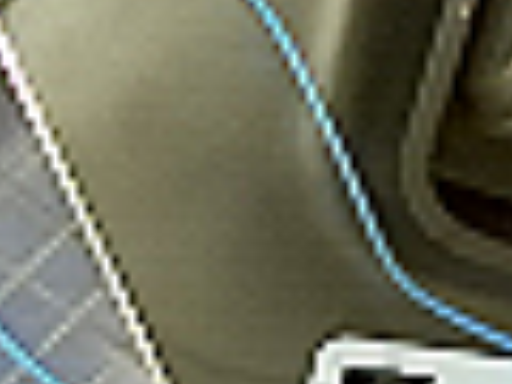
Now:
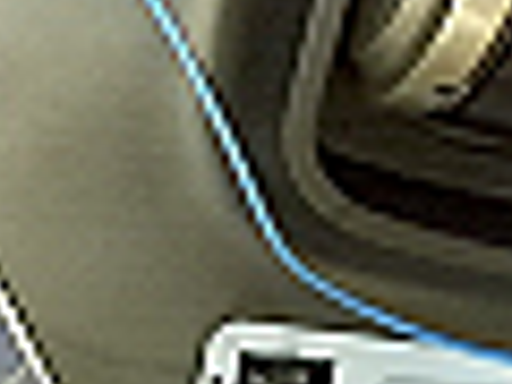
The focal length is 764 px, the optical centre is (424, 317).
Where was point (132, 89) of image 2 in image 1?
[257, 117]
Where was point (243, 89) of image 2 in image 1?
[361, 118]
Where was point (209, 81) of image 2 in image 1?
[328, 109]
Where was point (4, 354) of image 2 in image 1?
[81, 362]
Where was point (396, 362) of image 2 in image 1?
[494, 379]
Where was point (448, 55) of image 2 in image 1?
out of view
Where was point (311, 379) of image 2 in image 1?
out of view
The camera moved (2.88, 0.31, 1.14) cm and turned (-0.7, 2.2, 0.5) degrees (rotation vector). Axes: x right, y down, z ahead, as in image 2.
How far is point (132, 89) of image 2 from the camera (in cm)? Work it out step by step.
Same point in image 1: (257, 117)
Lens distortion: small
With the camera's turn undone = (257, 117) rotated by (0.7, -2.2, -0.5) degrees = (224, 107)
Disparity in x = 224 - 132 = 92 px
Pixels from centre = 224 - 424 = -200 px
Depth = (focal length * move right - pixels from centre * move ahead) / disparity = (764 * 2.88 - (-200) * 1.14) / 92 = (2200.32 - (-228)) / 92 = 2428.32 / 92 = 26.4 cm
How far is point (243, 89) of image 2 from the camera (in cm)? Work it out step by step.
Same point in image 1: (361, 118)
Lens distortion: small
With the camera's turn undone = (361, 118) rotated by (0.7, -2.2, -0.5) degrees = (329, 108)
Disparity in x = 329 - 243 = 86 px
Pixels from centre = 329 - 424 = -95 px
Depth = (focal length * move right - pixels from centre * move ahead) / disparity = (764 * 2.88 - (-95) * 1.14) / 86 = (2200.32 - (-108.3)) / 86 = 2308.62 / 86 = 26.8 cm
